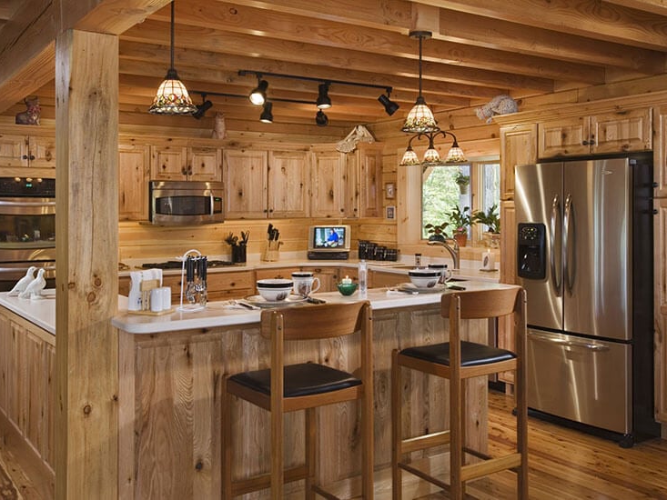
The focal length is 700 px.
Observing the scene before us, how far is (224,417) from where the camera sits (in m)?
3.06

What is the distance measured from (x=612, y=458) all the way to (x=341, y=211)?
12.6ft

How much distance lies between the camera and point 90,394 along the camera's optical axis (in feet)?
9.77

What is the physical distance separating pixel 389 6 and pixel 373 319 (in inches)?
63.9

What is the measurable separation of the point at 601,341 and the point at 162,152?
4.13 metres

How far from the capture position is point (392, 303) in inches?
138

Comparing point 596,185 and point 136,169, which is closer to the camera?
point 596,185

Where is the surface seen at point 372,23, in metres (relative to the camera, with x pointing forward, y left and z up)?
(3.56, -0.20, 1.16)

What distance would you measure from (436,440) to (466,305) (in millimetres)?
814

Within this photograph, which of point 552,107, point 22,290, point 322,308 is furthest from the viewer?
point 552,107

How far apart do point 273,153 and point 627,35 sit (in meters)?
3.87

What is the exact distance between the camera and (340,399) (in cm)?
295

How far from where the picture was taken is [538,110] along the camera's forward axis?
5.22m

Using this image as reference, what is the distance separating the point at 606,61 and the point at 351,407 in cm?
286

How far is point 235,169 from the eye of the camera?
22.5 feet

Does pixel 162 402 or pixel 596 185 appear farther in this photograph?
pixel 596 185

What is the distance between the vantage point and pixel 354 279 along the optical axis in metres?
6.96

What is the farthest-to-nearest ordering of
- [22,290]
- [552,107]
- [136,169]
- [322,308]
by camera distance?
[136,169] → [552,107] → [22,290] → [322,308]

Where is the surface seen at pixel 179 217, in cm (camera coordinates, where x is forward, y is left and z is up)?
(649, 142, 30)

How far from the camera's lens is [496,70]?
482 cm

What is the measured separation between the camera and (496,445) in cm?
444

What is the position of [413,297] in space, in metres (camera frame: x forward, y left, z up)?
(3.62, -0.42, -0.25)

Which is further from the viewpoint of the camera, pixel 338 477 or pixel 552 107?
pixel 552 107
